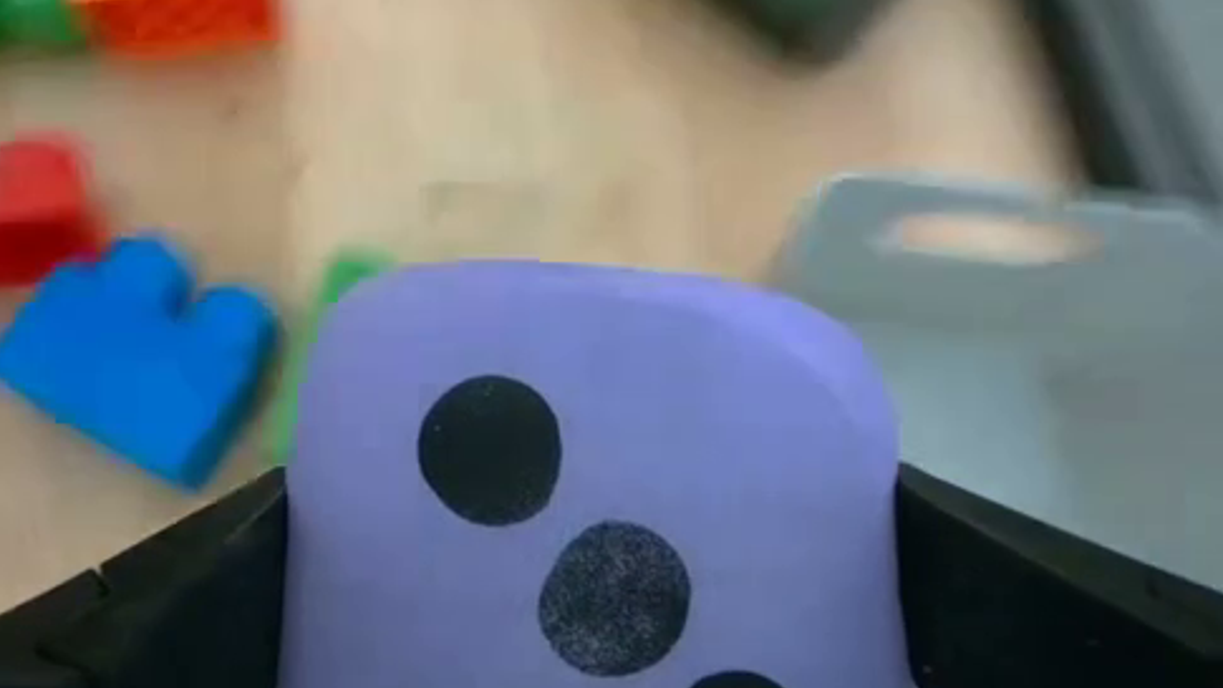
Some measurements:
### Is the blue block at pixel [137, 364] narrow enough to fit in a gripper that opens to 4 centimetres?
No.

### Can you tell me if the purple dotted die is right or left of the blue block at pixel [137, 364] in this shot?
Right.

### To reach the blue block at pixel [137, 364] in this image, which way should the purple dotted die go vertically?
Up.

